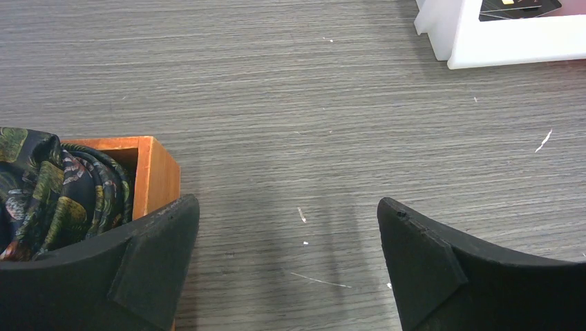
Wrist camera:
- How much deeper does the spot at (148, 18) sit in the image than the orange-brown wooden compartment tray seen at (157, 176)?
Options: 8.5 cm | 14.8 cm | 25.8 cm
- 8.5 cm
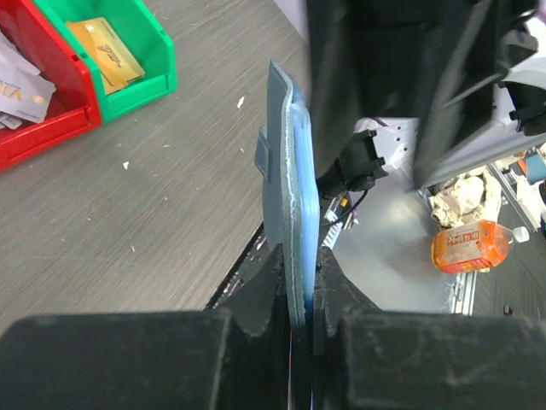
- How much deeper does the silvery-grey plastic card seen at (17, 86) sit in the image than the flat blue folding card holder seen at (294, 171)?
Options: 30.9 cm | 19.8 cm
- 30.9 cm
